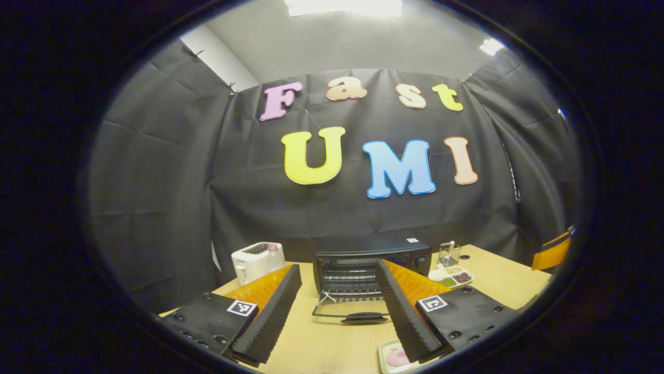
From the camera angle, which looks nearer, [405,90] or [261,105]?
[405,90]

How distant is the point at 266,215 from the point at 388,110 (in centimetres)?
98.0

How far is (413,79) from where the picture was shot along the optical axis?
908mm

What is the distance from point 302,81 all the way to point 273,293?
1423 millimetres

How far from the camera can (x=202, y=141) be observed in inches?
29.98

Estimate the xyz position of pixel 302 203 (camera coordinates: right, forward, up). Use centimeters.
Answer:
(-14.7, 80.7, -7.4)

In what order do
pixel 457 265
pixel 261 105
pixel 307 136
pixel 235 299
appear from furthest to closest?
pixel 261 105 → pixel 307 136 → pixel 457 265 → pixel 235 299

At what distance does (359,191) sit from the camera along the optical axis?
78.8cm

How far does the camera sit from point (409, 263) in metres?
0.414

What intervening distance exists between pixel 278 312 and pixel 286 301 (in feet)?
0.064

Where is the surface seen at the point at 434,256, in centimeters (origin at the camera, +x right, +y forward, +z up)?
(49.8, 63.4, -36.7)

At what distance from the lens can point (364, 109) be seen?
88.2cm

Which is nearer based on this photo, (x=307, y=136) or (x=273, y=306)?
(x=273, y=306)

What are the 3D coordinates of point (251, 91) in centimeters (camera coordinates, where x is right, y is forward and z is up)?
(-68.3, 104.8, 95.3)

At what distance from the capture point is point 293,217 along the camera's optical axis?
0.803 meters

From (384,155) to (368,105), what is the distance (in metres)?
0.406

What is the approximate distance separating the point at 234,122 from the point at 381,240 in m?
1.242

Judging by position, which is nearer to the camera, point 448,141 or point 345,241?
point 345,241

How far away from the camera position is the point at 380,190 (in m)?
0.775

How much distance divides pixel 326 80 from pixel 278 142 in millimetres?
691

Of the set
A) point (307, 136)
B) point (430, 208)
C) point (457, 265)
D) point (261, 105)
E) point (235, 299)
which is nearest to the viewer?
point (235, 299)

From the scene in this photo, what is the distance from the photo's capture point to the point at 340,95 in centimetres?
93.4

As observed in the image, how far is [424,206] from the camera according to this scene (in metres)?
0.736
